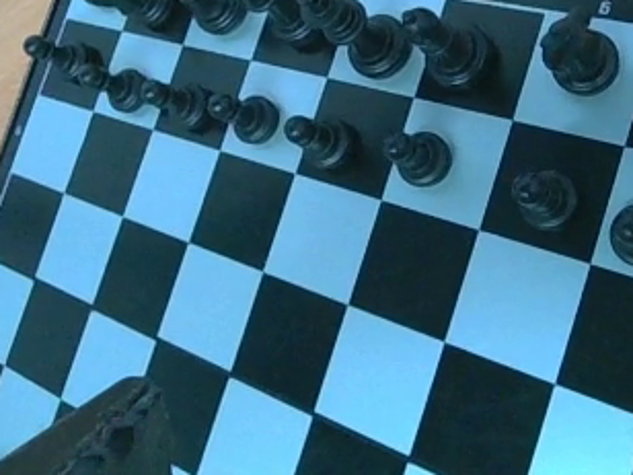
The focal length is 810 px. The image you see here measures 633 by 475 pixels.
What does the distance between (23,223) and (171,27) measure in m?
0.093

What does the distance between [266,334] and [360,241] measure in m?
0.041

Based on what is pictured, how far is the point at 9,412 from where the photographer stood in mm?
300

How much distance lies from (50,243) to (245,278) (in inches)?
3.47

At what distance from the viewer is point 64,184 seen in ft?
0.995

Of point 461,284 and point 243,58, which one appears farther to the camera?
point 243,58

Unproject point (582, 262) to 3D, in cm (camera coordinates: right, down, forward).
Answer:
(6.8, 0.6, 20.2)

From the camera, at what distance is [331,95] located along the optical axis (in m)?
0.247

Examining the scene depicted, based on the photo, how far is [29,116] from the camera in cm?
32.0

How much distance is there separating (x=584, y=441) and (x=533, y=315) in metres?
0.033

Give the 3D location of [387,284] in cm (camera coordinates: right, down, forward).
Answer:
(2.0, 1.3, 23.0)

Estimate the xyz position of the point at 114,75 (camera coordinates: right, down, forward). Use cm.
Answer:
(-7.4, -6.0, 29.8)

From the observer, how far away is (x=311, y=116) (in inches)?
9.85

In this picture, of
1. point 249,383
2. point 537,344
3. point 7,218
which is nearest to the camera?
point 537,344

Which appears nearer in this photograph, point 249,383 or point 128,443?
point 128,443

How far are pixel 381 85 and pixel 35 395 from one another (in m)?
0.162

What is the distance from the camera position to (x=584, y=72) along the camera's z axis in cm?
19.7

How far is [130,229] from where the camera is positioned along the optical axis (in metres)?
0.283

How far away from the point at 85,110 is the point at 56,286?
0.065m

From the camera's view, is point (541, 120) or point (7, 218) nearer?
point (541, 120)

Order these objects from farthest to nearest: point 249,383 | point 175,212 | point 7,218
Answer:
point 7,218 → point 175,212 → point 249,383

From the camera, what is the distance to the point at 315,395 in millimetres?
237

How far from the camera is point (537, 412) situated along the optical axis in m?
0.204
